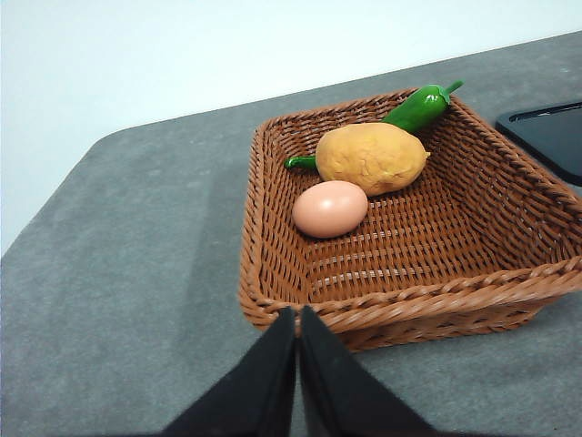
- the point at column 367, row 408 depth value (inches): 2.8
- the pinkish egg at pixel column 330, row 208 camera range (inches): 12.1
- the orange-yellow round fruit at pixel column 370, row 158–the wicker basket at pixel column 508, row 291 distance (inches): 6.6
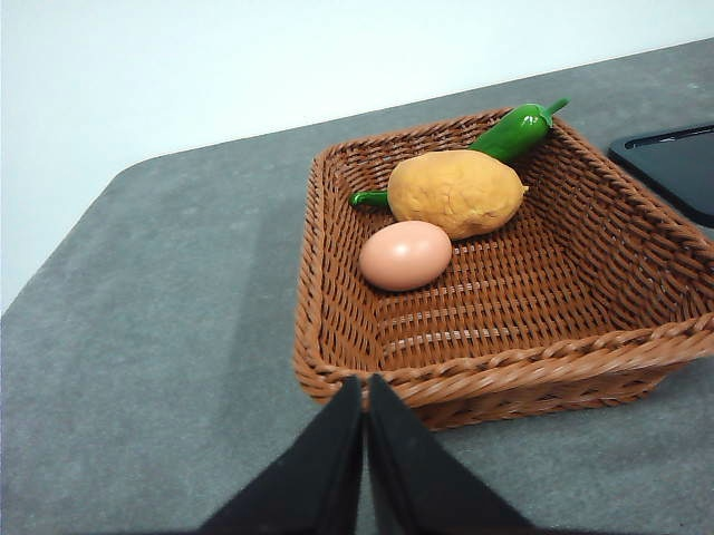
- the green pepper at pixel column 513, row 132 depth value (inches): 14.9
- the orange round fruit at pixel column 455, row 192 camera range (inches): 13.0
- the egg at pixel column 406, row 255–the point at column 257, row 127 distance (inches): 18.4
